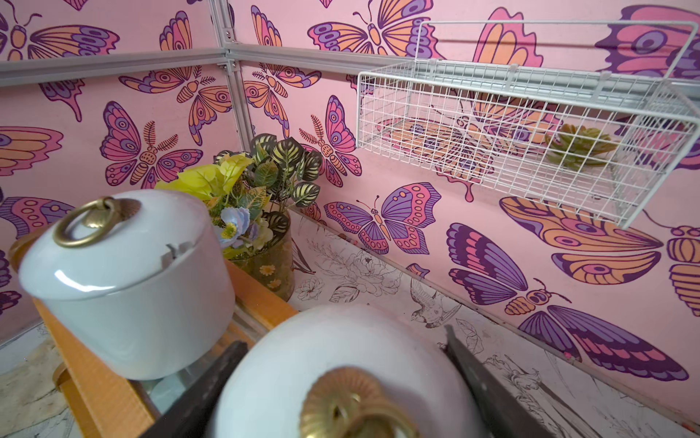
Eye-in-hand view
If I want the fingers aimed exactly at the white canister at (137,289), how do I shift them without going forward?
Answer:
Left by 90 mm and up by 14 mm
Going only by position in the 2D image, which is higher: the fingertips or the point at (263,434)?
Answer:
The fingertips
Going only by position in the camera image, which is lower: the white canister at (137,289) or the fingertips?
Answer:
The fingertips
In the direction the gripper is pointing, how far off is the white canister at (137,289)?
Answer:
18 mm
